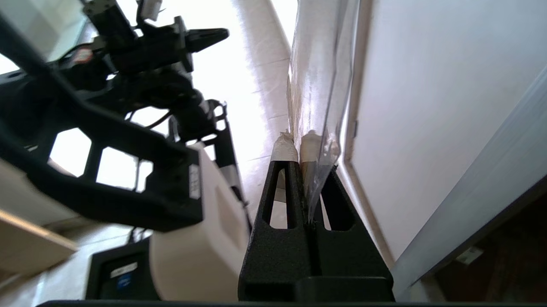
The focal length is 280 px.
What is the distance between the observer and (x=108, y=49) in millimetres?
444

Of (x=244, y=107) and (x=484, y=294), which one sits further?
(x=244, y=107)

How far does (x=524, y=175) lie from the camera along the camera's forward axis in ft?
0.49

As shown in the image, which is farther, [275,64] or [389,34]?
[275,64]

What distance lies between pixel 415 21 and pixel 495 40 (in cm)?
20.1

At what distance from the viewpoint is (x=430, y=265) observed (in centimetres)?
30.5

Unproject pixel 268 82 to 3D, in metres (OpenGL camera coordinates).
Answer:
(-0.036, 0.548, -2.165)

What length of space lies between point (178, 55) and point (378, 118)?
65.2 cm

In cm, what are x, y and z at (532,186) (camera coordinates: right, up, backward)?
(14.4, -1.8, -15.3)

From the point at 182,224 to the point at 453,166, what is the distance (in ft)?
1.79

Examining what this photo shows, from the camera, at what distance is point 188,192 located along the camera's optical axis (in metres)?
0.28

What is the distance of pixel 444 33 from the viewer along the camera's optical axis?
19.41 inches

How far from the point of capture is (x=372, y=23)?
75.1cm

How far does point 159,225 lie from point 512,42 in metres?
0.49

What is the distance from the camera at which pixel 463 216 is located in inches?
8.28

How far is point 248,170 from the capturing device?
1678 millimetres

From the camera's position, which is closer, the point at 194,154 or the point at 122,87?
the point at 194,154

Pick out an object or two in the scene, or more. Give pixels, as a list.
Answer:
- card (318,76)
